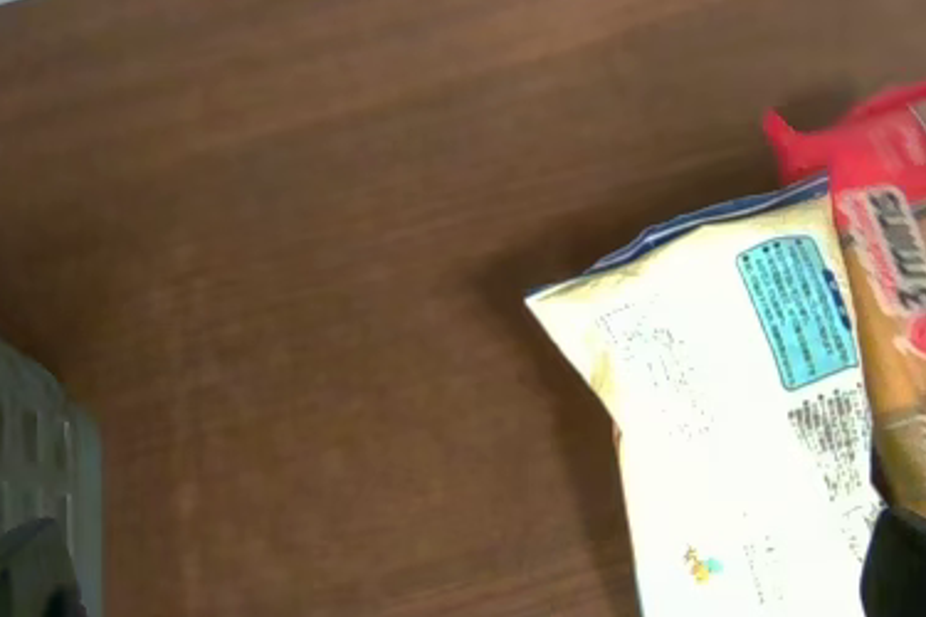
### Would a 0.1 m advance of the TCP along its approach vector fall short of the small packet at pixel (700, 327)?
yes

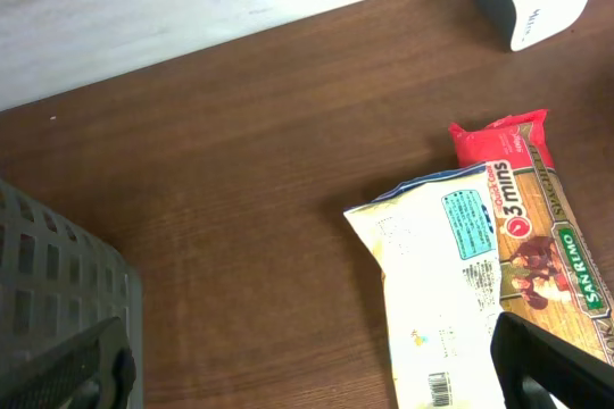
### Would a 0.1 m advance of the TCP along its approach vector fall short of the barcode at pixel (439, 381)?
yes

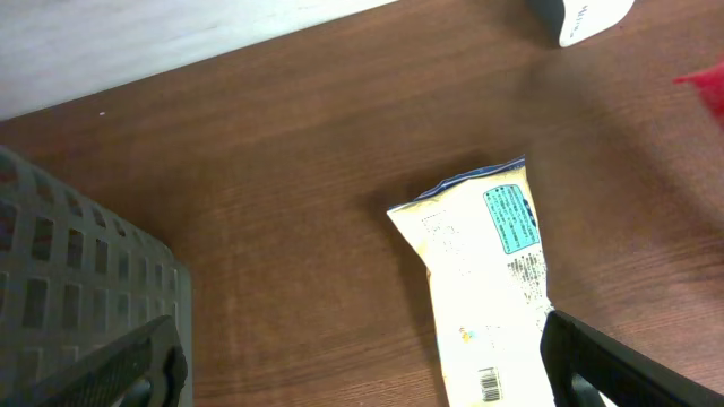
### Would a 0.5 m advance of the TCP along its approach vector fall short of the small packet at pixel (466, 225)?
no

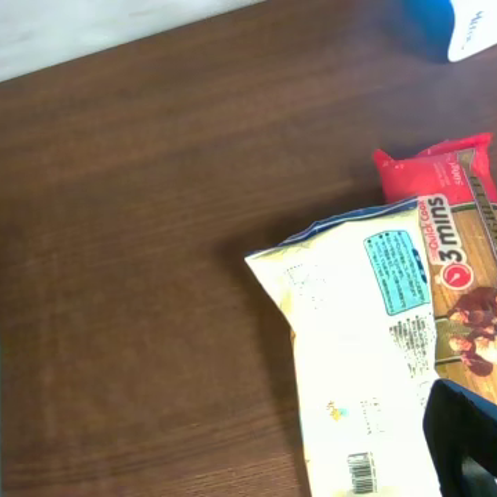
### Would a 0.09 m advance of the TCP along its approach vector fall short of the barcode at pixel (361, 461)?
yes

